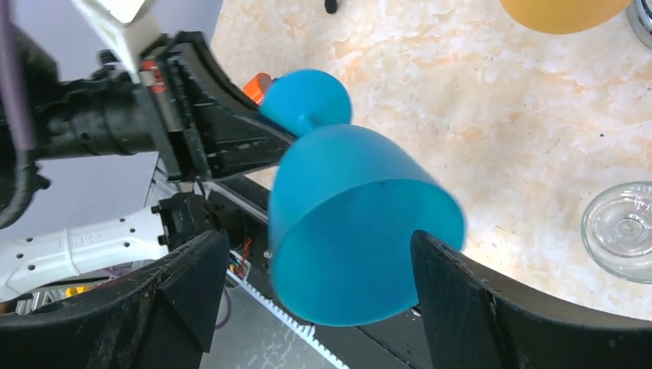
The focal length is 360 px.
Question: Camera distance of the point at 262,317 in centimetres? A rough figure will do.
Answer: 57

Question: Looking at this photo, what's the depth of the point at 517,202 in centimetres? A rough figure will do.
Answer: 38

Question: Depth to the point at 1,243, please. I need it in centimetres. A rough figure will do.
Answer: 42

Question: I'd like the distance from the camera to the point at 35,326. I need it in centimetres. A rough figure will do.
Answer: 5

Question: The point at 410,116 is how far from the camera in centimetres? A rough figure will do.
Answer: 46

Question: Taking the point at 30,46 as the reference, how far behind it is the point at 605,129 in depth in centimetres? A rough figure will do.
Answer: 13

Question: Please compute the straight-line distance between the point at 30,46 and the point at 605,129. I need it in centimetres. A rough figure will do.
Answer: 46

